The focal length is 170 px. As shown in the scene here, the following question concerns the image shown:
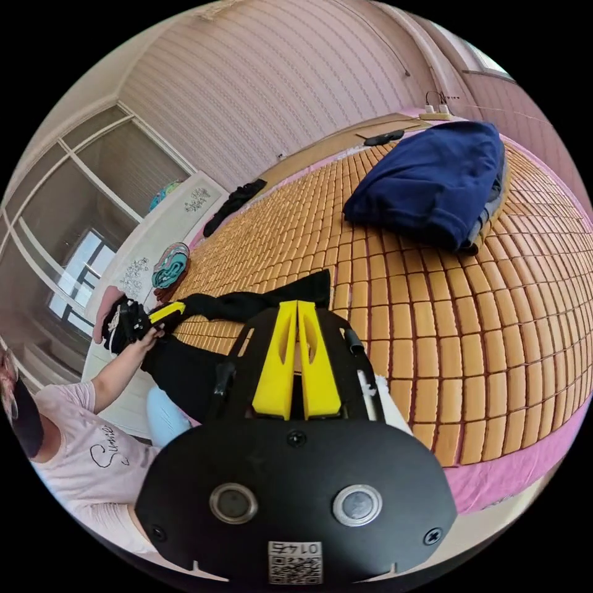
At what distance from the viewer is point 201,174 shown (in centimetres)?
148.2

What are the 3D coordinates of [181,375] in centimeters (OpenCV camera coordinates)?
(-29.0, 18.1, 35.1)

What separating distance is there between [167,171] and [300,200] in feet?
7.363

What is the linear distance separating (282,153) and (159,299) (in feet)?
5.468

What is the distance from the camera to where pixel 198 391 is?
0.947ft

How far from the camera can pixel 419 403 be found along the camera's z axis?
0.117 meters

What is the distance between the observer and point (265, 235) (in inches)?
19.45

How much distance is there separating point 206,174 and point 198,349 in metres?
2.175

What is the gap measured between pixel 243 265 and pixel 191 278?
0.448 m

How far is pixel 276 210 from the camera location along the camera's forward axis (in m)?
0.558

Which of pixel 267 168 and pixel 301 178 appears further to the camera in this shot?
pixel 267 168

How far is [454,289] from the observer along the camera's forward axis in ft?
0.469

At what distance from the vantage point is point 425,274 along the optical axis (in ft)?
0.563

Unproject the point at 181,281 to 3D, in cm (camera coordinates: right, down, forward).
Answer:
(-67.7, -12.4, 86.8)

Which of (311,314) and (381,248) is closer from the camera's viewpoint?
(311,314)

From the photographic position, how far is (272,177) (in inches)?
40.16

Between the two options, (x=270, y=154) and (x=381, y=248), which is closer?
(x=381, y=248)
